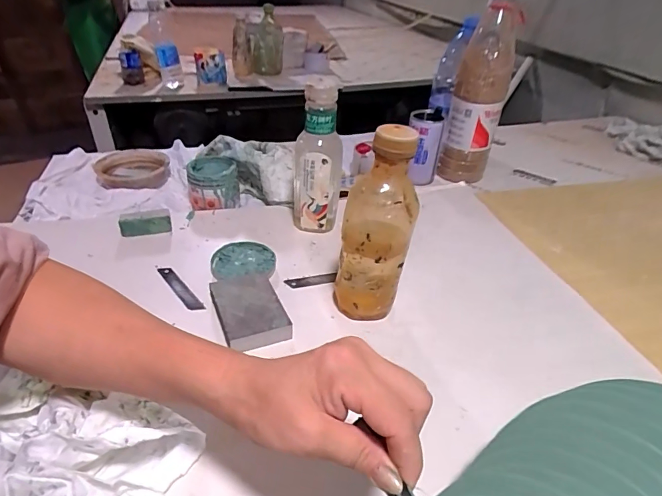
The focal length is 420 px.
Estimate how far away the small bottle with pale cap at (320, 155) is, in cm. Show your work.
Opposite edges: (322, 77), (315, 233)
Physical size ≈ 21.3 cm
Size in the image = sqrt((322 - 315)^2 + (233 - 77)^2) = 156 px
Distance = focal length * physical size / size in the image = 420 * 21.3 / 156 = 57.3 cm
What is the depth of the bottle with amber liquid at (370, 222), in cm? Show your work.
Opposite edges: (400, 124), (355, 320)
Physical size ≈ 20.8 cm
Size in the image = sqrt((400 - 355)^2 + (320 - 124)^2) = 201 px
Distance = focal length * physical size / size in the image = 420 * 20.8 / 201 = 43.5 cm
